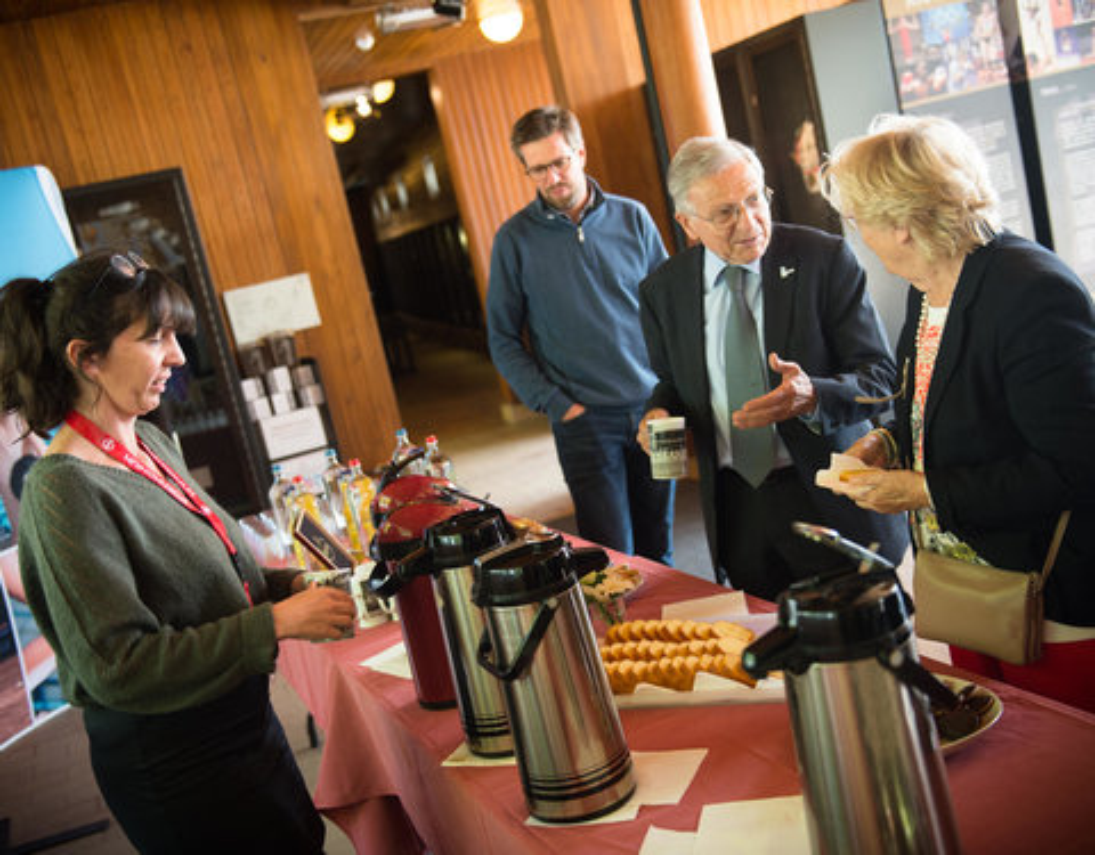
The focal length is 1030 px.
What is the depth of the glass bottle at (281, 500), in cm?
320.9
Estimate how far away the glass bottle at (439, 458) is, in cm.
294.3
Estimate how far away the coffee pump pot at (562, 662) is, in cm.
123.9
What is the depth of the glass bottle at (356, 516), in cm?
287.7
